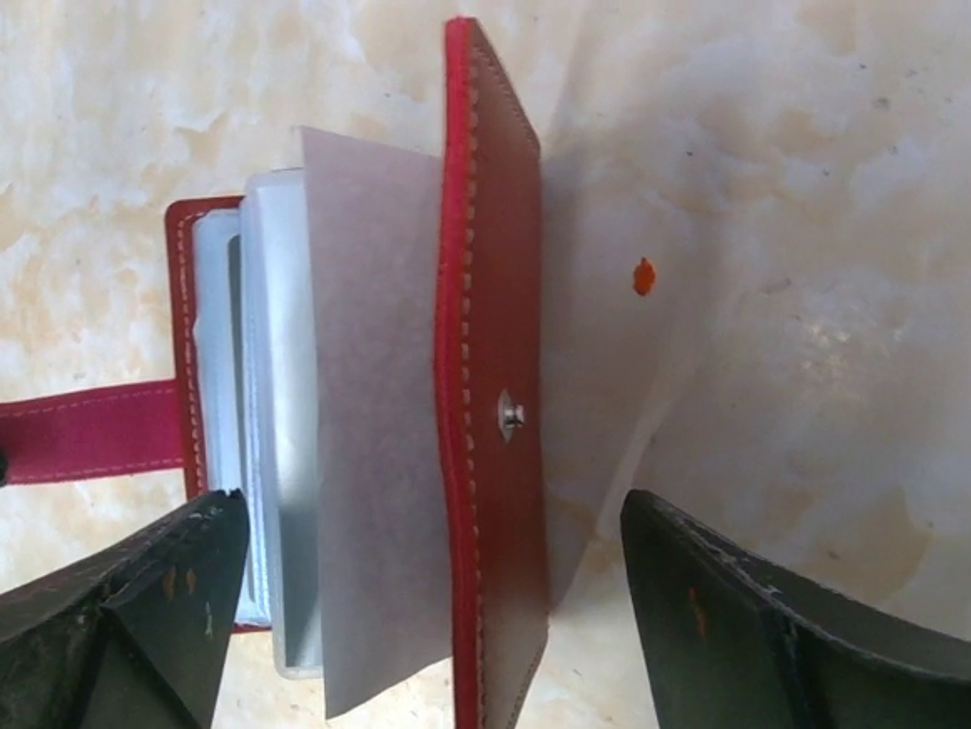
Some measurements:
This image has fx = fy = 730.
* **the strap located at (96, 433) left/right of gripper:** Left.
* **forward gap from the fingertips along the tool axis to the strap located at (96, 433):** 0.017 metres.
